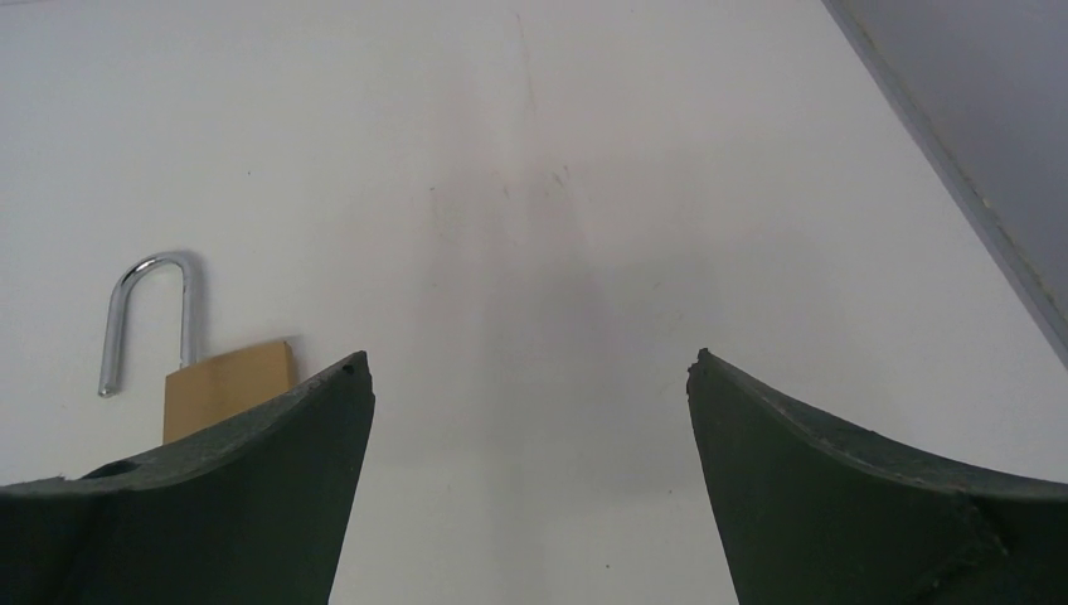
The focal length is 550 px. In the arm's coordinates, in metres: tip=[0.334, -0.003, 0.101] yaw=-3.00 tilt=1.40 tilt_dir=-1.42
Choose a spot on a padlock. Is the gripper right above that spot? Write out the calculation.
Padlock: at (221, 385)
Where the gripper would land: (548, 456)
Error right in the image ~ -0.152 m
Error up in the image ~ 0.031 m
Image right, in the arm's axes = (cos(yaw), sin(yaw)) = (cos(-3.00), sin(-3.00)) = (-0.990, -0.141)
Image up, in the arm's axes = (-sin(yaw), cos(yaw)) = (0.141, -0.990)
Move = error right * image right + error up * image up = -0.152 * (-0.990, -0.141) + 0.031 * (0.141, -0.990) = (0.155, -0.009) m
New position = tip + move = (0.334, -0.003) + (0.155, -0.009) = (0.489, -0.012) m
Distance to move = sqrt(0.155**2 + (-0.009)**2) = 0.155 m
Lined up (within 0.02 m)? 0.155 >= 0.02, so no
